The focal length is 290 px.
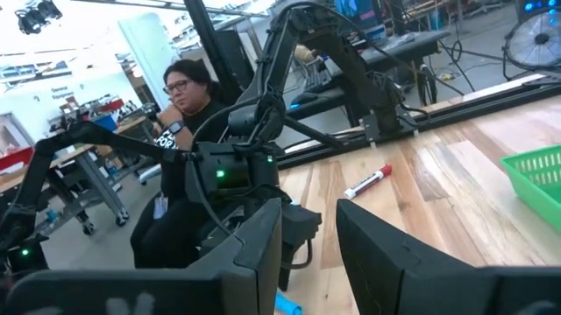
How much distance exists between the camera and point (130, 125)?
3611mm

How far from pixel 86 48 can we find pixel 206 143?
4.939m

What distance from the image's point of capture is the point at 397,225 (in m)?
0.451

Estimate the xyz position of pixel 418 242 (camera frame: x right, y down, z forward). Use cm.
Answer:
(3.4, 2.1, 7.0)

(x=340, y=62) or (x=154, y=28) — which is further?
(x=154, y=28)

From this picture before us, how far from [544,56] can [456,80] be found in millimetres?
744

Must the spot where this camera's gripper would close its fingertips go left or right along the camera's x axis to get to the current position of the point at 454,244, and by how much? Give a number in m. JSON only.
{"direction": "right", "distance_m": 0.221}

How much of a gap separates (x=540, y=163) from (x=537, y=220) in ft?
0.287

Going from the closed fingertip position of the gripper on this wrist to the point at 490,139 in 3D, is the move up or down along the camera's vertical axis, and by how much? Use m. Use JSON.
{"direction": "up", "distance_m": 0.059}

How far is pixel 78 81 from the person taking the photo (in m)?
4.193

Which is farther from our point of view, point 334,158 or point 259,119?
point 334,158

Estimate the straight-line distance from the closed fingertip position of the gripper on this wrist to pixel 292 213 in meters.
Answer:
0.300

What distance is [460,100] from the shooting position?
2.552 ft

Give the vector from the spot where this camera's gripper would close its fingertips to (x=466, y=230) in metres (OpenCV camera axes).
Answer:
(0.246, 0.080, 0.281)

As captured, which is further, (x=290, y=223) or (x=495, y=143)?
(x=495, y=143)

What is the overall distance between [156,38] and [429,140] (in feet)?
13.180

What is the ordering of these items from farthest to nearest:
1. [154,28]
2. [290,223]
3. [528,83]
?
[154,28]
[528,83]
[290,223]

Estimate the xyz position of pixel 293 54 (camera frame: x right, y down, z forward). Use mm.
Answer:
(20, -174, 472)

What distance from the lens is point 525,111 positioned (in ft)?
2.016

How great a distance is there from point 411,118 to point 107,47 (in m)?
4.829

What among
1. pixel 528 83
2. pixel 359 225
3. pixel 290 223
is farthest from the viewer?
pixel 528 83

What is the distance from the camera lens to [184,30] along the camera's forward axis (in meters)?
4.086

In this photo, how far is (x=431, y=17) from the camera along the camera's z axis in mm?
4159

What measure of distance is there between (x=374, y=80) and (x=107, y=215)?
13.187ft

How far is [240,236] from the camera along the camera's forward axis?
0.075 metres

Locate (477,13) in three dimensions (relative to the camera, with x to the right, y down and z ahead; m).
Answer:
(2.938, -2.191, 4.219)

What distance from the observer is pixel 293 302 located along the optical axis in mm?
375
